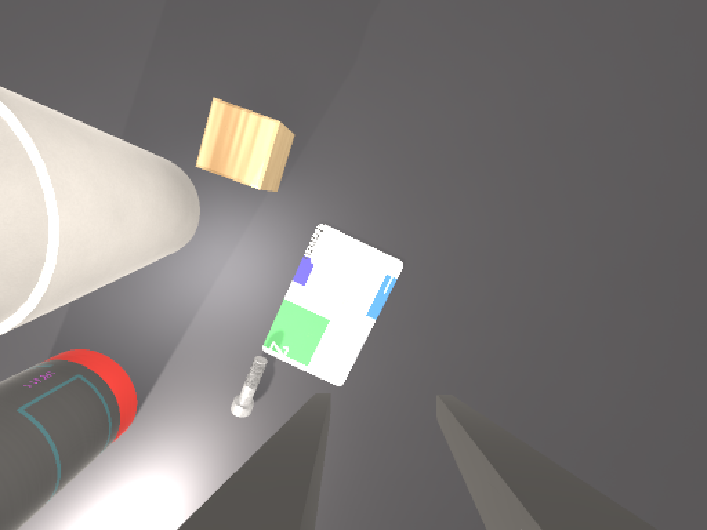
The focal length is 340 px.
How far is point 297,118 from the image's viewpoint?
18.3 centimetres

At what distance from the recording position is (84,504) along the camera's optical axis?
234mm

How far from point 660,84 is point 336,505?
304mm

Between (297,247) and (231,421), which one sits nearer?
(297,247)

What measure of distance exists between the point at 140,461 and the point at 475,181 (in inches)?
10.84

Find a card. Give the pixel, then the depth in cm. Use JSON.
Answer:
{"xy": [332, 304], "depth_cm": 19.9}

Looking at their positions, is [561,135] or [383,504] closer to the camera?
[561,135]

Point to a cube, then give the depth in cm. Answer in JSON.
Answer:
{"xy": [245, 146], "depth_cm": 15.6}

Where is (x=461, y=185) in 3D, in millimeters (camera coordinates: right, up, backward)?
(59, 43, -184)

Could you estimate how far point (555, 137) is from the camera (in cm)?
17.8

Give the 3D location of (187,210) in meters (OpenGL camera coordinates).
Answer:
(-0.086, 0.028, -0.177)

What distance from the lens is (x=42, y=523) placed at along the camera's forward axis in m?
0.24

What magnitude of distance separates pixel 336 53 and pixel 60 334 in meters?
0.23

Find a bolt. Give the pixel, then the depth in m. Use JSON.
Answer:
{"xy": [246, 399], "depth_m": 0.203}

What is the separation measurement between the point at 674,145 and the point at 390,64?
152 millimetres

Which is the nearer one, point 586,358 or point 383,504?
point 586,358

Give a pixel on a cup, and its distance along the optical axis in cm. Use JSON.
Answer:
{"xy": [87, 209], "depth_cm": 10.5}

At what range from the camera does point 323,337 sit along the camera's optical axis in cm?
20.3

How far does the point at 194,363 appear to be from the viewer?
211 mm

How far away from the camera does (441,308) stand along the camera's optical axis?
0.20 m

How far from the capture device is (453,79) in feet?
0.58
